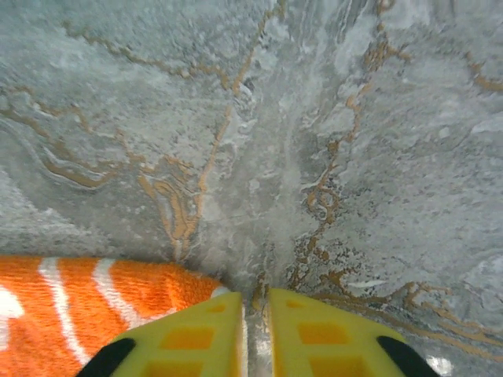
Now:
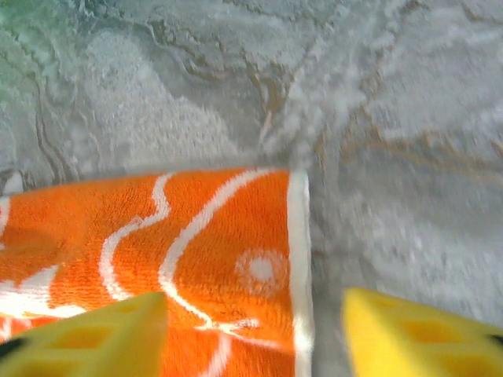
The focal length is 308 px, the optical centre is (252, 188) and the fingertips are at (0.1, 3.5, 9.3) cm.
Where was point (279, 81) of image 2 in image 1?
[183, 189]
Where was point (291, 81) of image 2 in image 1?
[200, 190]
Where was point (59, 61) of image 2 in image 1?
out of view
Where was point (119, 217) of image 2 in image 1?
out of view
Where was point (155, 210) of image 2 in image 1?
out of view
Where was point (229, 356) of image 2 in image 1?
out of view
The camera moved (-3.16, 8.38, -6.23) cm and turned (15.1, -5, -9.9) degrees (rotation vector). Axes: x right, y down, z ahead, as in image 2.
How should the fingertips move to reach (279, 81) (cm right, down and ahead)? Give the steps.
Same point in image 1: (183, 189)
Lens distortion: small
Without the rotation = (183, 189) rotated by (-15.1, 5, 9.9) degrees = (203, 261)
Parallax in y = 261 - 81 = 180 px
Pixels from centre = 261 - 188 = 73 px
Depth = (focal length * move down - pixels from centre * move ahead) / parallax = (308 * 8.38 - 73 * (-6.23)) / 180 = (2581.04 - (-454.79)) / 180 = 3035.83 / 180 = 16.9 cm
Right of the camera = (x - centre x) * depth / focal length = (279 - 252) * 16.9 / 308 = 1.5 cm
Down from the camera = (y - centre y) * depth / focal length = (81 - 188) * 16.9 / 308 = -5.9 cm
Offset = (right, down, depth) - fingertips = (1.5, -5.9, 16.9) - (0.1, 3.5, 9.3) = (1.4, -9.4, 7.6) cm
Would the fingertips close on that exact spot? no
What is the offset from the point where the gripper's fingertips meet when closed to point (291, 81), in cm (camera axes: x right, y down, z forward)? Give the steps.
Same point in image 1: (200, 190)
Lens distortion: small
Without the rotation = (200, 190) rotated by (-15.1, 5, 9.9) degrees = (219, 265)
Parallax in y = 265 - 81 = 184 px
Pixels from centre = 265 - 188 = 77 px
Depth = (focal length * move down - pixels from centre * move ahead) / parallax = (308 * 8.38 - 77 * (-6.23)) / 184 = (2581.04 - (-479.71)) / 184 = 3060.75 / 184 = 16.6 cm
Right of the camera = (x - centre x) * depth / focal length = (291 - 252) * 16.6 / 308 = 2.1 cm
Down from the camera = (y - centre y) * depth / focal length = (81 - 188) * 16.6 / 308 = -5.8 cm
Offset = (right, down, depth) - fingertips = (2.1, -5.8, 16.6) - (0.1, 3.5, 9.3) = (2.0, -9.3, 7.3) cm
Would the fingertips close on that exact spot? no
